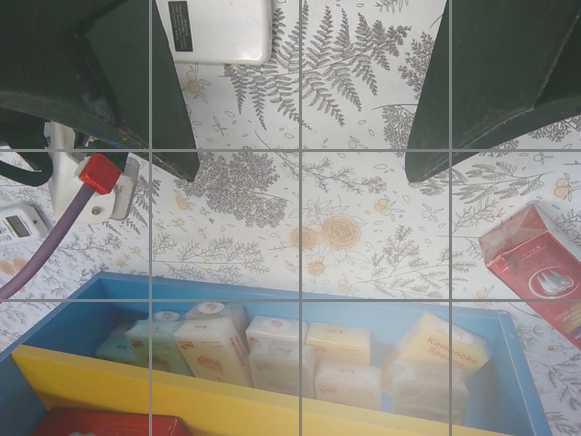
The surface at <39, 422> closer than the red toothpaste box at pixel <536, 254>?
No
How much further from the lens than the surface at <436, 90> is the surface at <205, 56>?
Subtracting the depth of the surface at <436, 90> from that of the surface at <205, 56> gives 17.9 cm.
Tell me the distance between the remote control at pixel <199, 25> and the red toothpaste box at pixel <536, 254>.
As the crow flies, the remote control at pixel <199, 25> to the red toothpaste box at pixel <536, 254> is 32.2 cm.
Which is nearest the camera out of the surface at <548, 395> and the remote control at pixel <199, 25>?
The nearer to the camera, of the surface at <548, 395> and the remote control at pixel <199, 25>, is the remote control at pixel <199, 25>.
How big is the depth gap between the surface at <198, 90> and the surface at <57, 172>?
The additional distance from the camera to the surface at <198, 90>, beyond the surface at <57, 172>, is 9.3 cm.
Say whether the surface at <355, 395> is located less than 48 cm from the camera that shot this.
Yes
